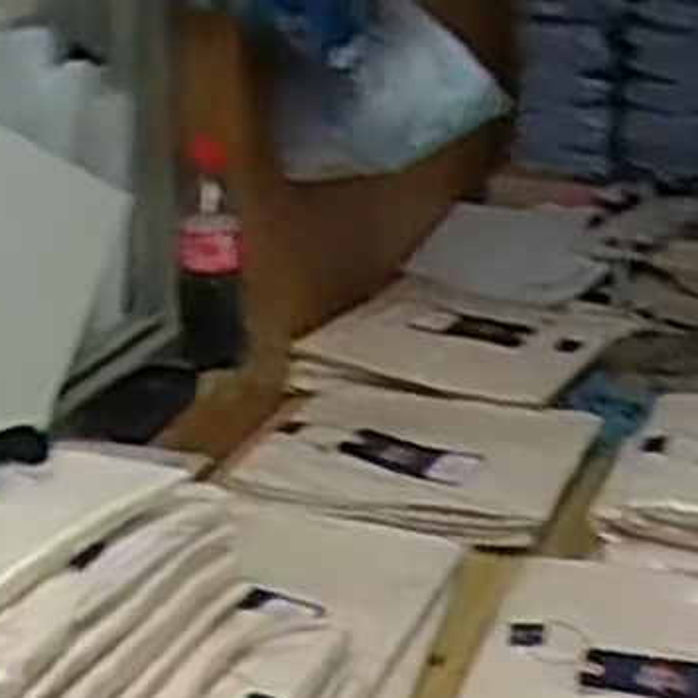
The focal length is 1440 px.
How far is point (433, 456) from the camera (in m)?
1.168
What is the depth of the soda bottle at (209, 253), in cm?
119.2
